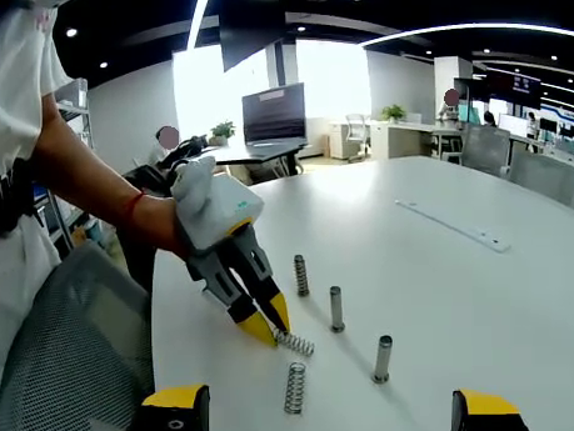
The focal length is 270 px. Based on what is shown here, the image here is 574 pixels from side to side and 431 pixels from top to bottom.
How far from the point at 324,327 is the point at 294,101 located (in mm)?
908

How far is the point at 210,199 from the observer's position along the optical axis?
0.221 meters

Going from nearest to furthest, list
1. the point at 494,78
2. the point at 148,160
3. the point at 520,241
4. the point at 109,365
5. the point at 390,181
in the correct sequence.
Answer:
the point at 109,365 → the point at 520,241 → the point at 390,181 → the point at 494,78 → the point at 148,160

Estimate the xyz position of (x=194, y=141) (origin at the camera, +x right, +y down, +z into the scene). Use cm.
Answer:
(-104.7, -85.8, 279.8)

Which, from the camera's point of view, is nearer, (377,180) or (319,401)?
(319,401)

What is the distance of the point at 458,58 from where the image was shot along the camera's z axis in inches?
161.23

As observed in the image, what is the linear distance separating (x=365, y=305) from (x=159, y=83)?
4.472 m

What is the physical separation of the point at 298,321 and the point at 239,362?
0.292 feet

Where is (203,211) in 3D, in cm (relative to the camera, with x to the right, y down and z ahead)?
(-7.2, -0.5, 21.9)

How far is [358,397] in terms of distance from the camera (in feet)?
0.633

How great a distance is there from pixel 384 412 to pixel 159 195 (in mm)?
1449

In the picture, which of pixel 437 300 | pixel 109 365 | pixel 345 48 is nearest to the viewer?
pixel 109 365

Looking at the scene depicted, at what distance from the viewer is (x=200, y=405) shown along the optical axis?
0.355 ft

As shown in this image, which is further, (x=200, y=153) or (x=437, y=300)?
(x=200, y=153)

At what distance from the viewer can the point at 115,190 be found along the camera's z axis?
0.872ft

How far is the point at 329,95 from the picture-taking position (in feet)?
15.183

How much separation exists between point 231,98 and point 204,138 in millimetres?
1307

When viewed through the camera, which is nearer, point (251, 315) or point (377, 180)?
point (251, 315)

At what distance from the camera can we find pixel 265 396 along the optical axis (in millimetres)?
210

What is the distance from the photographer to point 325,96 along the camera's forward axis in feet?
15.152

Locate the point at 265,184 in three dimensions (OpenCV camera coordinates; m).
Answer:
(-0.075, -0.110, 0.924)

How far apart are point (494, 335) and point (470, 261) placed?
6.55 inches

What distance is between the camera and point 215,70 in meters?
3.795
